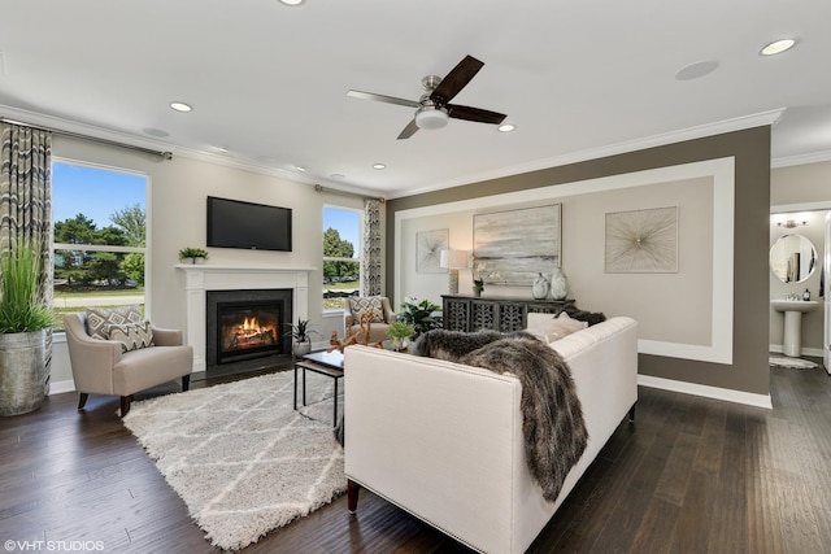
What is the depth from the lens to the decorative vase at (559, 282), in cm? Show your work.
Edges: (559, 268), (559, 300)
True size across the line of sight ~ 39.5 cm
Size in pixels = 300 - 268 = 32 px
Focal length ~ 360 px
Depth = focal length * true size / size in pixels = 360 * 39.5 / 32 = 444.4 cm
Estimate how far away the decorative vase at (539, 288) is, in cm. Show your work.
Edges: (540, 273), (538, 299)
True size across the line of sight ~ 33.6 cm
Size in pixels = sqrt((540 - 538)**2 + (299 - 273)**2) = 26 px
Depth = focal length * true size / size in pixels = 360 * 33.6 / 26 = 465.2 cm
